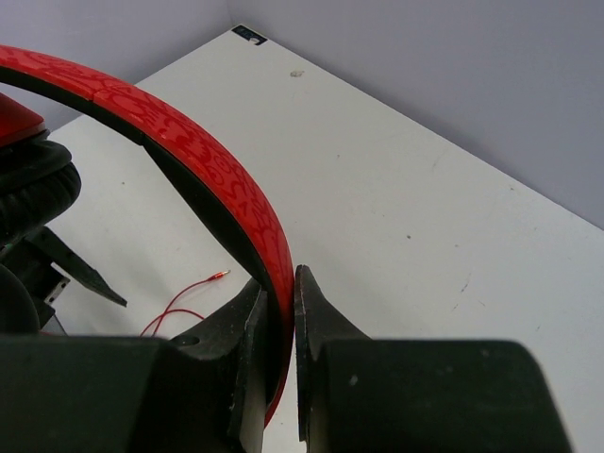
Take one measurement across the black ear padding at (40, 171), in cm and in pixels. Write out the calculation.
Real span ≈ 2.7 cm
Edge pixels: (40, 140), (40, 226)
Span in pixels = 226 − 140 = 86 px
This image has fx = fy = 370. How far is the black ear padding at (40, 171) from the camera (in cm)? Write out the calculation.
Depth = focal length × real span / span in pixels = 370 × 2.7 / 86 = 11.6 cm
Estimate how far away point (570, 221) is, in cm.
58.6
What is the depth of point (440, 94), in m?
0.653
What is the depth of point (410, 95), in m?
0.705
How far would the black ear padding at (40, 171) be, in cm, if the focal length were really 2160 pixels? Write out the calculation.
Depth = focal length × real span / span in pixels = 2160 × 2.7 / 86 = 67.8 cm
